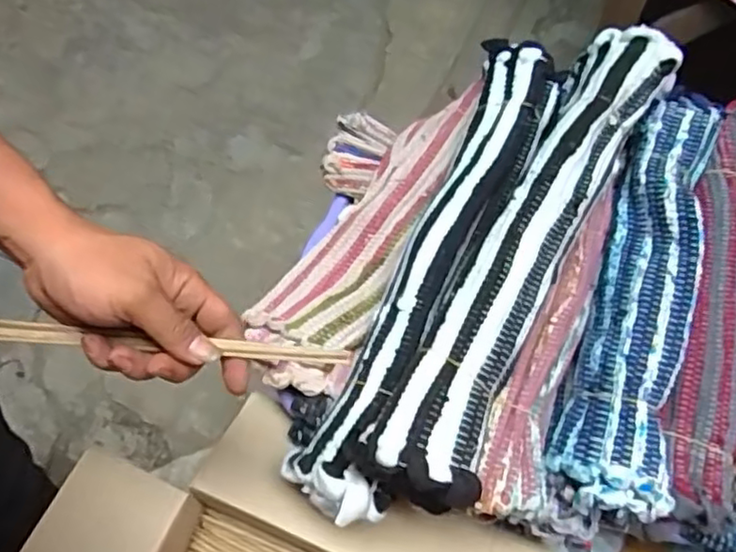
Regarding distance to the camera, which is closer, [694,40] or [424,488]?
[424,488]

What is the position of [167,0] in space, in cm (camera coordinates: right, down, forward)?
(-49.1, -67.5, 157.7)

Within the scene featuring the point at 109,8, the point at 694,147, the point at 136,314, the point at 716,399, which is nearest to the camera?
the point at 136,314

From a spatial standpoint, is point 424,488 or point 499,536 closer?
point 424,488

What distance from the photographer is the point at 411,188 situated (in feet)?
1.987

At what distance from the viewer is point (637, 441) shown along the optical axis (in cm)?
45.8

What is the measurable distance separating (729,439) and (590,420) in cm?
11.3

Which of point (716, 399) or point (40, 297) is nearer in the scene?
point (40, 297)

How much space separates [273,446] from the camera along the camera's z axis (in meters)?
0.559

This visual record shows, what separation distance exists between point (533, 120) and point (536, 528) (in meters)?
0.341

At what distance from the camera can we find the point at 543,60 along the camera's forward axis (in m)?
0.579

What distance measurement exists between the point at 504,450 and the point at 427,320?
0.110 metres

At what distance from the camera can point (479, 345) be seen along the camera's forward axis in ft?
1.422

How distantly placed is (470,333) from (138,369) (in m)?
0.211

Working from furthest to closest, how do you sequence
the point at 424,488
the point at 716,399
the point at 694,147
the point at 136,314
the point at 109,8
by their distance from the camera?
the point at 109,8
the point at 694,147
the point at 716,399
the point at 424,488
the point at 136,314

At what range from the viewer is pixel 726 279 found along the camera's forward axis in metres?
0.538

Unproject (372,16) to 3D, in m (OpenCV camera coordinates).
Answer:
(0.011, -0.660, 1.637)

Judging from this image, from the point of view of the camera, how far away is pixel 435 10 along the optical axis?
1.664 metres

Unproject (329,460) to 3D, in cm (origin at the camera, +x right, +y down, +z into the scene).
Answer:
(-2.8, 13.3, 46.4)

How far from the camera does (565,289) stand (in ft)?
1.789

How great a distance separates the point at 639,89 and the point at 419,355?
28.9 centimetres

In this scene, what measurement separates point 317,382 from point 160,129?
3.518ft

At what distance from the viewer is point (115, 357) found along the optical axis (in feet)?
1.169
